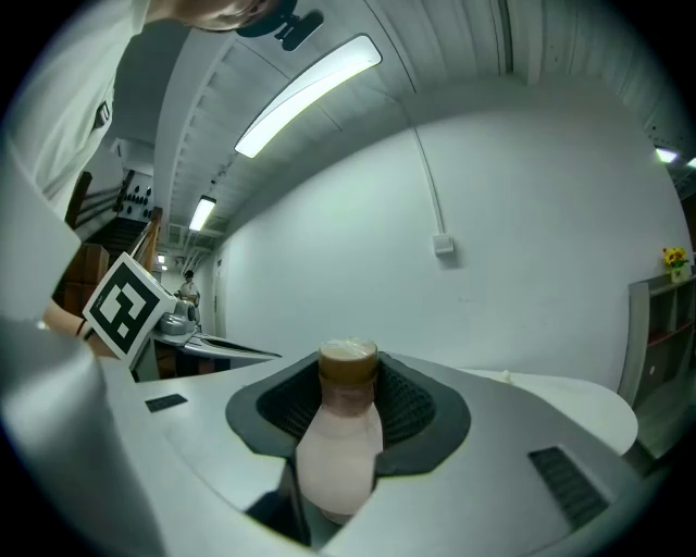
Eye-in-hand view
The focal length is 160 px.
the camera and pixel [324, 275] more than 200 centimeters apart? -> no
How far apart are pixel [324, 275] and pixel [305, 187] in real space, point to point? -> about 90.9 centimeters
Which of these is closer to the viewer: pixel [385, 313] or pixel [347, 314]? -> pixel [385, 313]
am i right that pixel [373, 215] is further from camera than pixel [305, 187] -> no
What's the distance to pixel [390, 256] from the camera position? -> about 88.9 centimeters
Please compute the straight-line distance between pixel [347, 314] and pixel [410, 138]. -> about 123.1 centimeters
